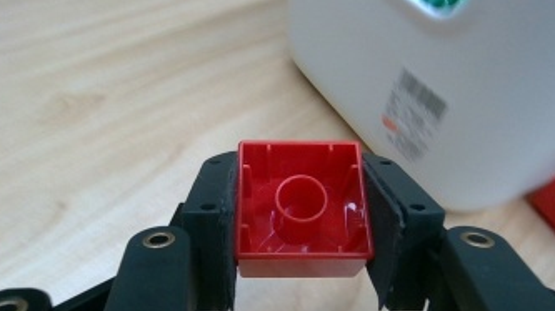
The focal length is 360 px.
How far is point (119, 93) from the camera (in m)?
0.219
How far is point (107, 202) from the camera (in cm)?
17.5
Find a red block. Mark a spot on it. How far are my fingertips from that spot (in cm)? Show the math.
Where the fingertips would meet: pixel (290, 180), depth ≈ 10.8 cm
Red block: pixel (302, 232), depth ≈ 9.7 cm
Ahead = object depth − fingertip depth = 9.7 − 10.8 = -1.1 cm
Right of the fingertips ≈ 0.3 cm
Down from the fingertips ≈ 1.4 cm
Straight-line distance = √(ahead² + right² + down²) = √((-1.1)² + 0.3² + 1.4²) = 1.8 cm
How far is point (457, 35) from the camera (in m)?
0.118
